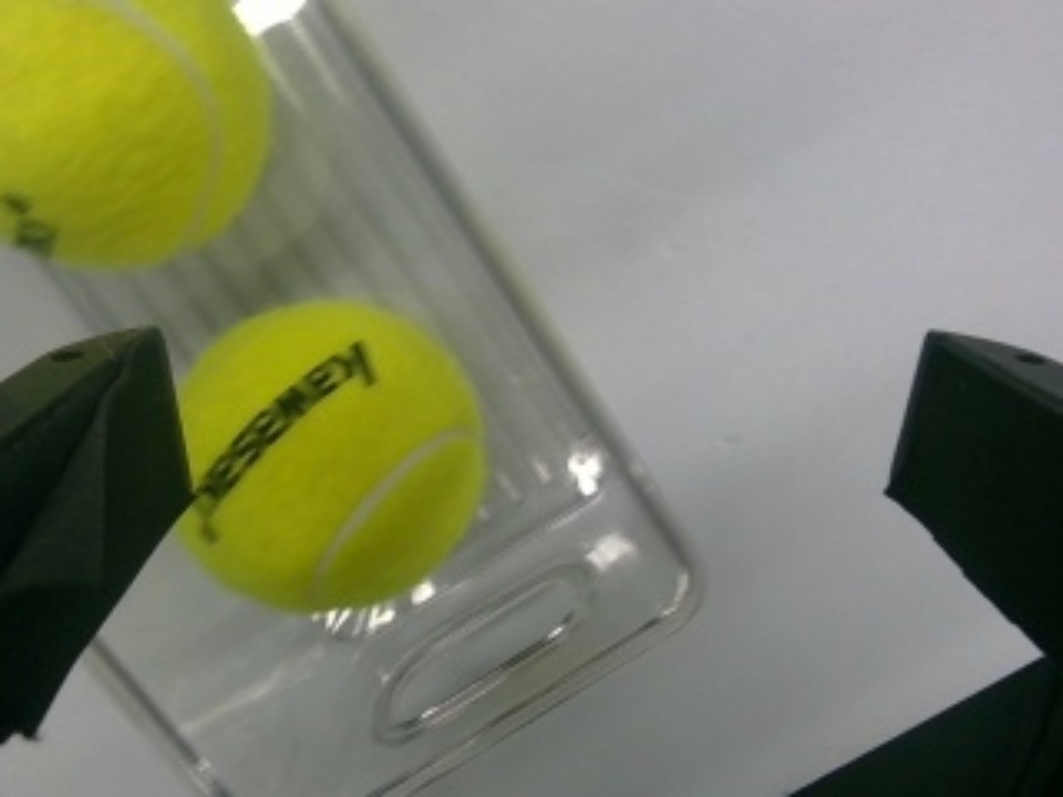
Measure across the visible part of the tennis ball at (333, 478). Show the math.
True size: about 6.3 cm
Edges: (333, 300), (333, 609)
Size in pixels = 609 - 300 = 309 px
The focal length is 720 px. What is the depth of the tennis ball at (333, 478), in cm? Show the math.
Depth = focal length * true size / size in pixels = 720 * 6.3 / 309 = 14.7 cm
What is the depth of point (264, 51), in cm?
17.5
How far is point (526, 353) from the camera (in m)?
0.194
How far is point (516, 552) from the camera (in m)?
0.204
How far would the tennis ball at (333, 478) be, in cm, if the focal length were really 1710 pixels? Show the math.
Depth = focal length * true size / size in pixels = 1710 * 6.3 / 309 = 34.9 cm
